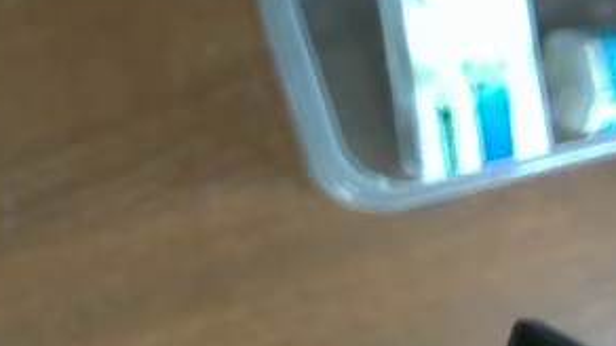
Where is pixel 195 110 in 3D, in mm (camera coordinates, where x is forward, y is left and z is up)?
(309, 52, 28)

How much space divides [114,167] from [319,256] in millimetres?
98

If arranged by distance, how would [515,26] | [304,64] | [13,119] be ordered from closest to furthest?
[304,64] < [515,26] < [13,119]

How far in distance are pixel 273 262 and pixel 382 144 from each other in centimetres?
7.1

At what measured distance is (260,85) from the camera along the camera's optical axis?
314 mm

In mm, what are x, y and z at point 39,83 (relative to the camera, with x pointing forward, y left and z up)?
(303, 125, 42)

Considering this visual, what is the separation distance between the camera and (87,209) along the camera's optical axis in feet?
0.974

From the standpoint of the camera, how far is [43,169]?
0.297 metres

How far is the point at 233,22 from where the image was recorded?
12.50 inches

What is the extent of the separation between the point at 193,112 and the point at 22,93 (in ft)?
0.266

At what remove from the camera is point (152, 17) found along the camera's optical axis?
0.314 meters

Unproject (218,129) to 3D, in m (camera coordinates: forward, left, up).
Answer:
(0.309, 0.041, 0.020)

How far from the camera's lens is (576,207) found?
0.320 m

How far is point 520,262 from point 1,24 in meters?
0.257

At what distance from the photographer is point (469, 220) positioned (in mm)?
315

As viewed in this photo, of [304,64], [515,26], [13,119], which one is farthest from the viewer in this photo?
[13,119]

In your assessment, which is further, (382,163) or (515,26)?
(382,163)

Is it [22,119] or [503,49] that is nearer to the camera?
[503,49]

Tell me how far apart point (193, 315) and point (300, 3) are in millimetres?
150

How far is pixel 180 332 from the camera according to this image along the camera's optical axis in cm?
29.4

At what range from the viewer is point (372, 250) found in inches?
12.14

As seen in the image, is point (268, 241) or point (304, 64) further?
point (268, 241)

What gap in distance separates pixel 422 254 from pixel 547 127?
7.2 centimetres
